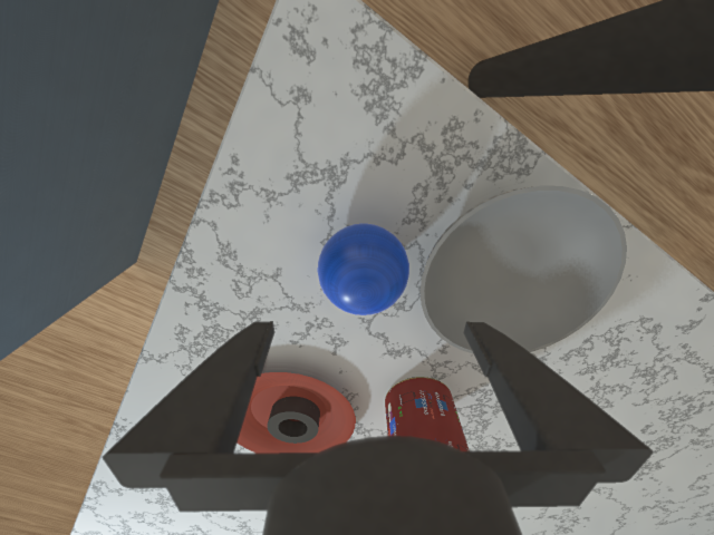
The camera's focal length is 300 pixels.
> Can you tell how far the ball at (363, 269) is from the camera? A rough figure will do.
Estimated at 19 centimeters.
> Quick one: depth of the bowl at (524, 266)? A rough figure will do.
25 centimeters or so.
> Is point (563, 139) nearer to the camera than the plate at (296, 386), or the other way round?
The plate at (296, 386) is in front.
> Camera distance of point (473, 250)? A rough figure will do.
Point (473, 250) sits about 25 centimeters away.
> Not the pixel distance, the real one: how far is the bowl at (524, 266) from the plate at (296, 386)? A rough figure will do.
About 25 centimeters.
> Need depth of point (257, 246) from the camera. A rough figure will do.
That's 25 centimeters.
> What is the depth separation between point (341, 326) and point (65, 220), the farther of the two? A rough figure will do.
Depth difference is 35 centimeters.
